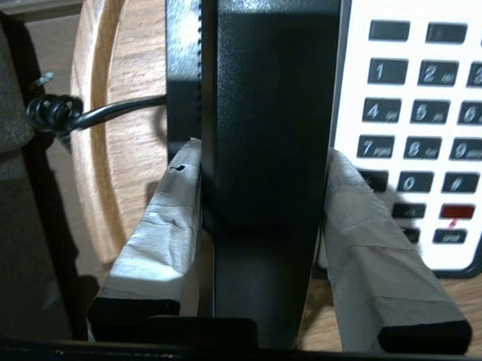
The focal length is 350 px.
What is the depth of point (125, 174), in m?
0.185
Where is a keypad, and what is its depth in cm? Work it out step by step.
Location: (427, 105)
Opposite edges: (412, 112), (447, 112)
Size in the image = 447 - 412 = 35 px
Physical size ≈ 1.5 cm
Distance from the camera = focal length × physical size / size in the image = 350 × 1.5 / 35 = 15.0 cm
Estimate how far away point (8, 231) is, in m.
0.581
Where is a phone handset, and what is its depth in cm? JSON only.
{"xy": [266, 116], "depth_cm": 10.9}
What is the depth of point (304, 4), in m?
0.101
